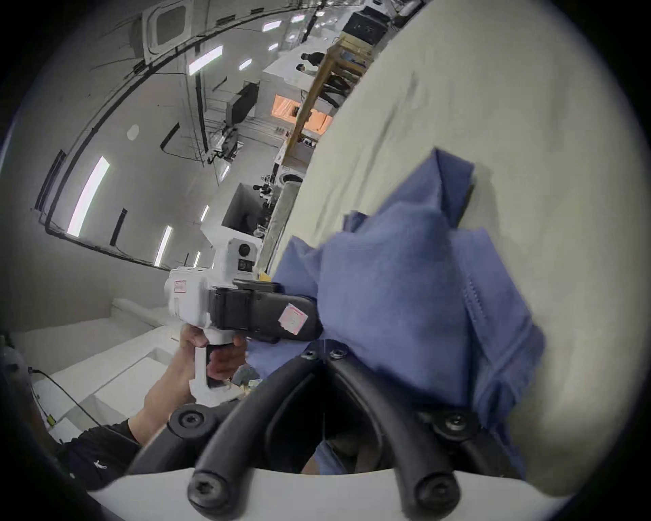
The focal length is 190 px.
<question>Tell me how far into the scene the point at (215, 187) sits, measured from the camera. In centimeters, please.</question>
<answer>about 712.0 centimeters</answer>
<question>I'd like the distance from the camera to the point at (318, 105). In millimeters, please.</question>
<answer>about 5461 millimeters</answer>
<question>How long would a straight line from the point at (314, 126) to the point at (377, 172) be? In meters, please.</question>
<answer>about 8.178 meters</answer>
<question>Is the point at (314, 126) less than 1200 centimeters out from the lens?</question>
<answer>yes</answer>
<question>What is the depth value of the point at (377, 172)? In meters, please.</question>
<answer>about 0.189 meters</answer>
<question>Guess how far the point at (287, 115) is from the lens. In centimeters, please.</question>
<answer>about 610.9 centimeters</answer>
